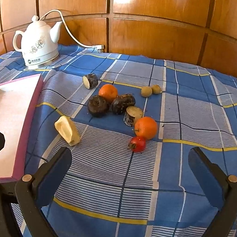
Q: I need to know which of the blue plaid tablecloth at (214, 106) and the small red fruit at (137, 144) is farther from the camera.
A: The blue plaid tablecloth is further away.
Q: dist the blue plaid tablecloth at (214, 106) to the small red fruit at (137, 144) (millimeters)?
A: 249 millimeters or so.
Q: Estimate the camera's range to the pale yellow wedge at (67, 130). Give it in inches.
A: 8.2 inches or so.
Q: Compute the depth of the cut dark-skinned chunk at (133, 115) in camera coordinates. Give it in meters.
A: That's 0.256 meters.
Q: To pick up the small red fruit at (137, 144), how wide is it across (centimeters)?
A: 2.6 centimeters, roughly.
